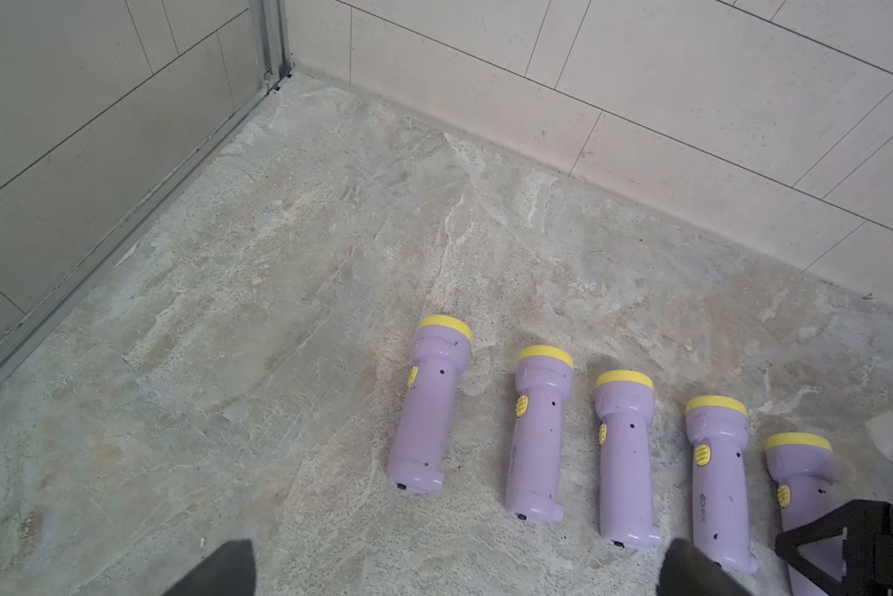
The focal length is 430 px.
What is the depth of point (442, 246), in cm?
42.1
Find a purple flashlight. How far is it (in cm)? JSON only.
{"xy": [445, 337], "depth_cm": 32.0}
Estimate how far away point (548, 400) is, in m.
0.318
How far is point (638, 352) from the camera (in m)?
0.407
